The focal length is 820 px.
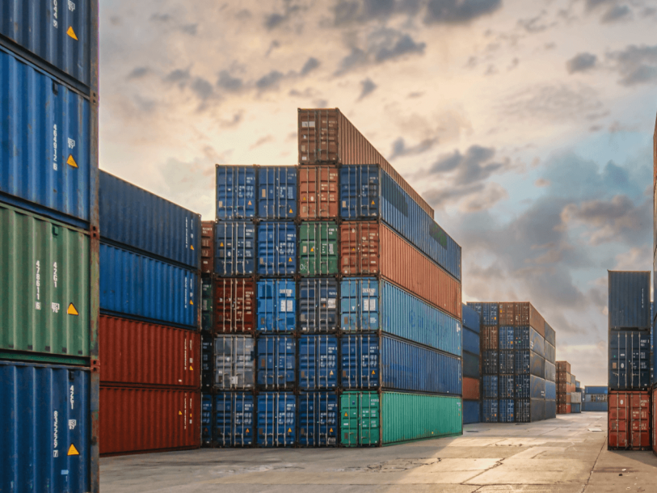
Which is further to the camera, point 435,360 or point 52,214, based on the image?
point 435,360

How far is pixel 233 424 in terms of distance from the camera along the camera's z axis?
3598cm

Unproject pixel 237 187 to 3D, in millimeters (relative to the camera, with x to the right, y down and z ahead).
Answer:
(-4044, -2658, 36639)

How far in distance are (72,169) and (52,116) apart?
1.13m

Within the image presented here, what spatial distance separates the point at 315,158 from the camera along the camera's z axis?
36528 mm

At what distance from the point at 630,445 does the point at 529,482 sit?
16.7 meters

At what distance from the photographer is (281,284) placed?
36148 mm

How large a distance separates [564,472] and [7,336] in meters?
16.3

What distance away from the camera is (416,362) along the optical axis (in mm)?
41859

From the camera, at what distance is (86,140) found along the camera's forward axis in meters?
17.4

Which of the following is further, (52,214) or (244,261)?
(244,261)

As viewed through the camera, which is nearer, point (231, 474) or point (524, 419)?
point (231, 474)

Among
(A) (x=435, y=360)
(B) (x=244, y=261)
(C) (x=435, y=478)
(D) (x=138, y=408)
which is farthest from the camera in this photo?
(A) (x=435, y=360)

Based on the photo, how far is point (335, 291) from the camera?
3586 centimetres

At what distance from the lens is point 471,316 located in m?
76.2

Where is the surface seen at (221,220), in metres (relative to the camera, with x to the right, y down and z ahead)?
(-4.78, -1.18, 36.76)

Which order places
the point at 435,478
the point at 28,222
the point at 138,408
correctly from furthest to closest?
the point at 138,408 → the point at 435,478 → the point at 28,222

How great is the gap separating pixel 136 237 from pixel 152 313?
124 inches

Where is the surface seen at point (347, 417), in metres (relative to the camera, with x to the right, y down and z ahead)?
(0.81, 7.40, 35.32)

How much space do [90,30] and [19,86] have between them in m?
3.04

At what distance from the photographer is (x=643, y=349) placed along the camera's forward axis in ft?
118

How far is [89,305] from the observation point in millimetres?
17230

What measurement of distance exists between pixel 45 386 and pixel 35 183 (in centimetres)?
386
